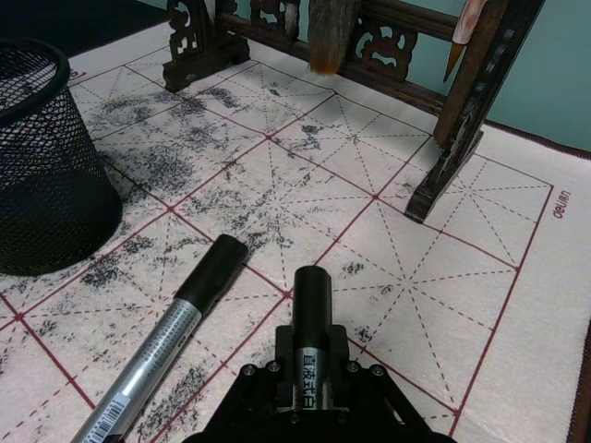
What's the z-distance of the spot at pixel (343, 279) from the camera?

The spot at pixel (343, 279) sits about 8.4 inches away.

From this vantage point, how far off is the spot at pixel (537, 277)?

Approximately 8.5 inches.

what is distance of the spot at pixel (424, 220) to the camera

I'd say 9.5 inches.

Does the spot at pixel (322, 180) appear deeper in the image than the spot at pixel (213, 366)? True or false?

true

